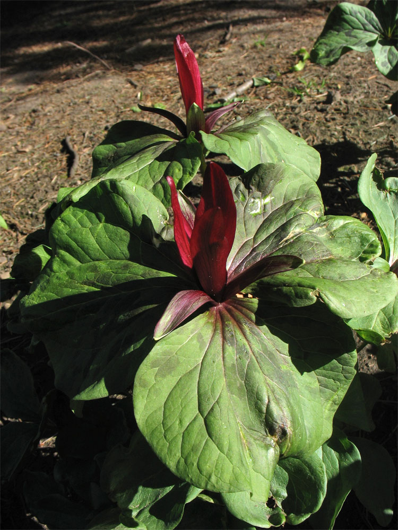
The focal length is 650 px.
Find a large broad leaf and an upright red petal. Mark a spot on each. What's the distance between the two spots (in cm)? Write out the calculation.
Large broad leaf: pixel (242, 392), depth ≈ 36.6 cm
Upright red petal: pixel (210, 252), depth ≈ 38.3 cm
Difference across the image ≈ 8.2 cm
Depth difference = 38.3 - 36.6 = 1.7 cm
Total distance = √(difference across the image² + depth difference²) = √(8.2² + 1.7²) = 8.4 cm
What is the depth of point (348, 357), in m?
0.399
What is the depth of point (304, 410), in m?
0.381
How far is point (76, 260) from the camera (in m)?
0.433
